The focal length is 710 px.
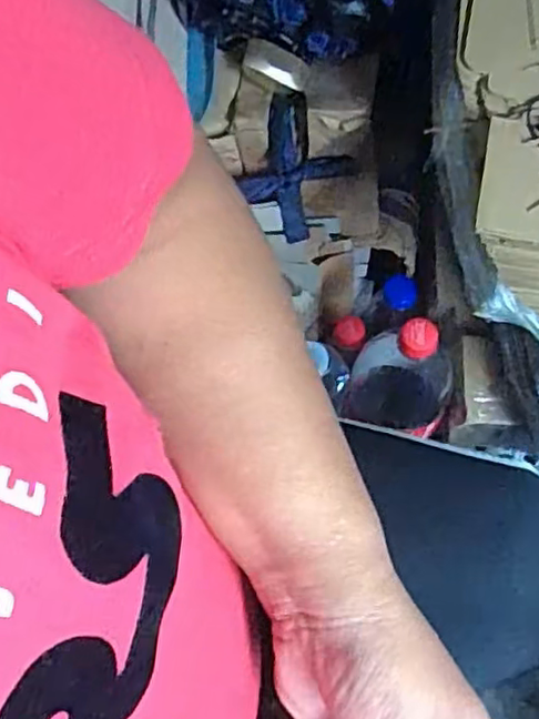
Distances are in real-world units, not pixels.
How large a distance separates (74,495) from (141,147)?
0.434 feet

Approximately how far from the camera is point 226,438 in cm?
27.9

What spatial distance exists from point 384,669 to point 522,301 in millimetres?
248

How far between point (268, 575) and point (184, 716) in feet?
0.214

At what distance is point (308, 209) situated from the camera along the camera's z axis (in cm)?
64.6

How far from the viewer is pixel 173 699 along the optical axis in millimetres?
224

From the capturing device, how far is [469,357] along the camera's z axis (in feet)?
2.116

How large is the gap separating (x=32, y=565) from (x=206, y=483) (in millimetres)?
128

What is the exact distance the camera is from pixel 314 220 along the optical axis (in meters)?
0.660

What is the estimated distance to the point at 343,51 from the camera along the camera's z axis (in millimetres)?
567

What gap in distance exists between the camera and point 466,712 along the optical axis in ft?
0.878

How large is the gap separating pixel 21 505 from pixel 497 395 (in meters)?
0.540

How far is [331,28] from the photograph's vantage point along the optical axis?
556 millimetres

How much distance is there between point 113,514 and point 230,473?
9.8 centimetres

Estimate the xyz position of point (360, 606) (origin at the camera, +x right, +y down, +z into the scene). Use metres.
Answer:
(0.035, 0.093, 0.263)

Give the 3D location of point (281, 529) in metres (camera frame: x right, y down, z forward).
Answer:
(0.005, 0.067, 0.277)

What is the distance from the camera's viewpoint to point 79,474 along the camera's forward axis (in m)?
0.180

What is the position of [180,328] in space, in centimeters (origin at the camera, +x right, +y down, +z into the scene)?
(-3.4, -1.1, 28.0)
